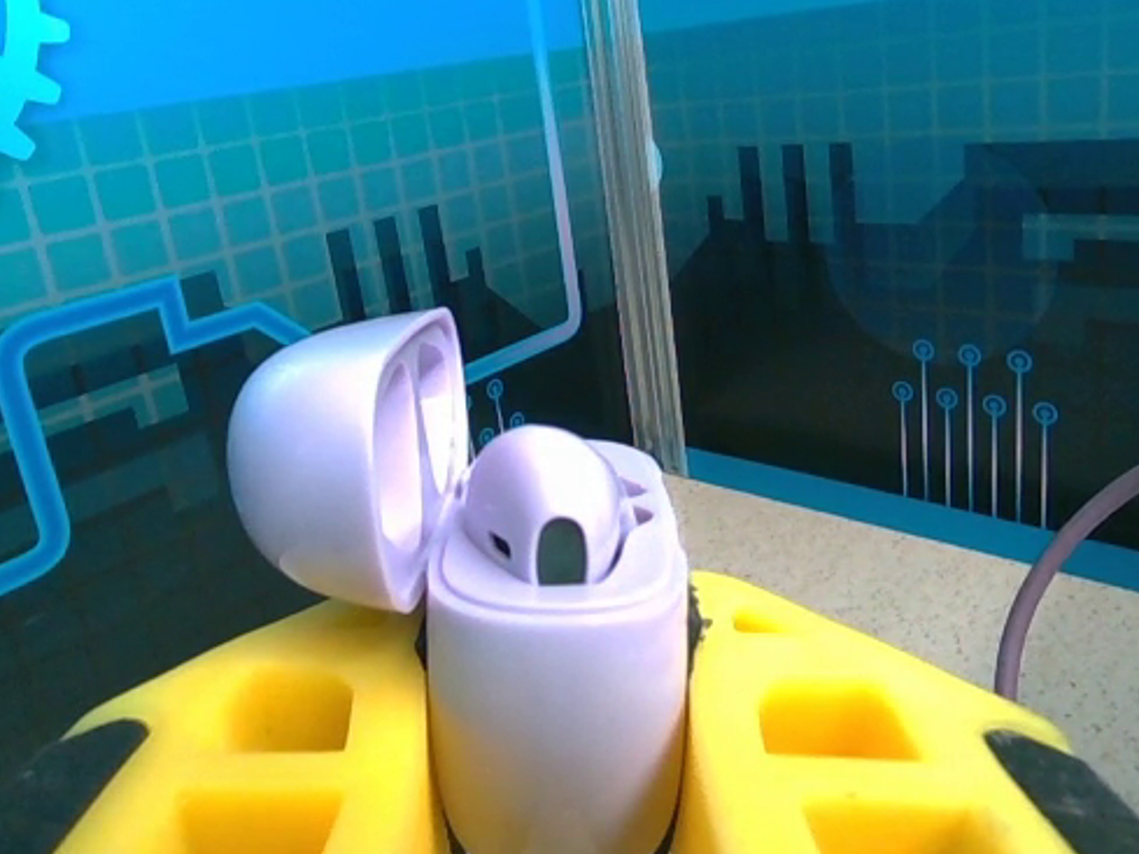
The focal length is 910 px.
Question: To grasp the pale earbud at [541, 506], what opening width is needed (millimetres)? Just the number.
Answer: 12

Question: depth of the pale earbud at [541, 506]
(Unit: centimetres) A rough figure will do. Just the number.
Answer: 6

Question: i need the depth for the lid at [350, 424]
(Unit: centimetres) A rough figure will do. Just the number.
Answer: 7

